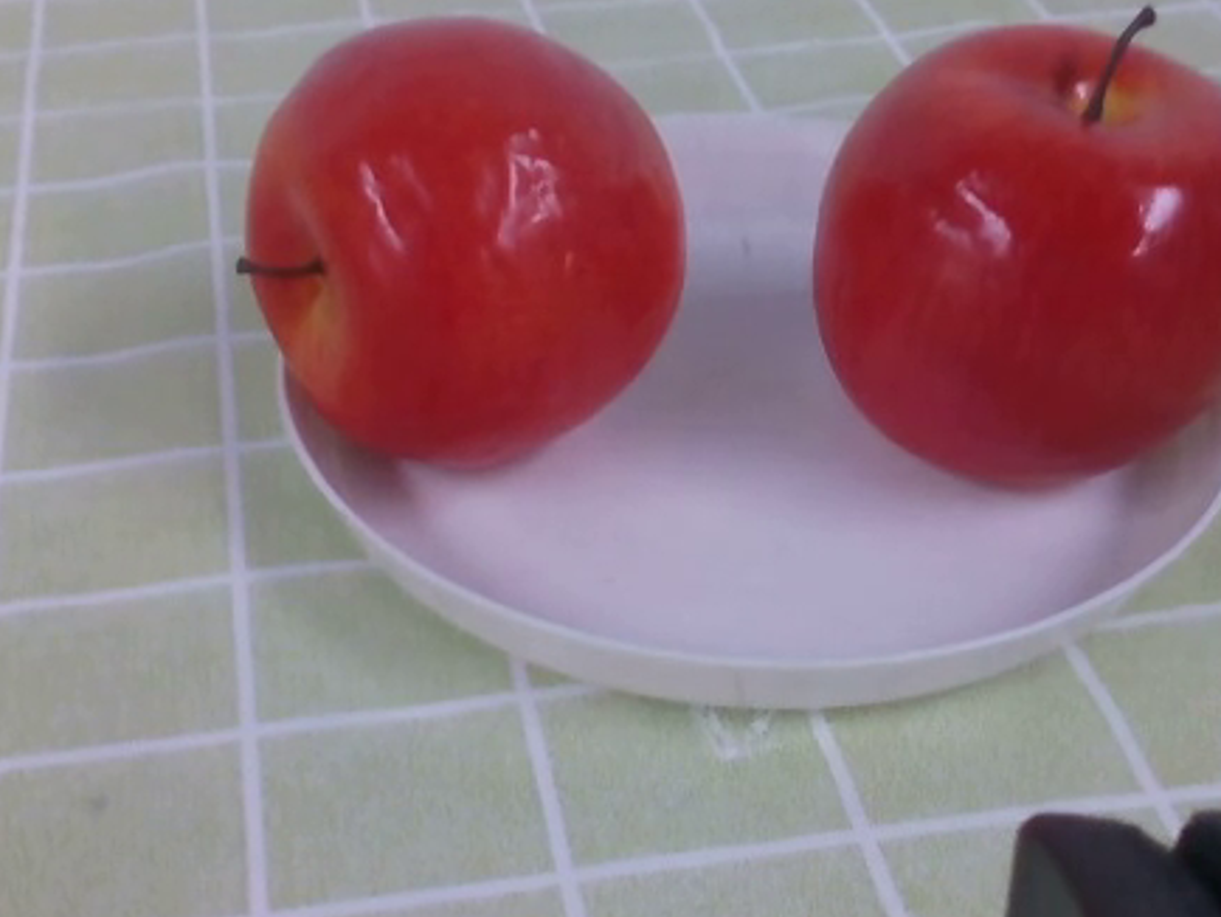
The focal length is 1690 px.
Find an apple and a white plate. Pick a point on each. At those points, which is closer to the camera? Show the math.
Apple: pixel (1056, 215), depth ≈ 27.6 cm
White plate: pixel (718, 544), depth ≈ 31.9 cm
Compare the depths: 27.6 < 31.9
Closer: apple
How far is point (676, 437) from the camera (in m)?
0.343
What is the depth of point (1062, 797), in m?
0.275
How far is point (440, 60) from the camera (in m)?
0.291
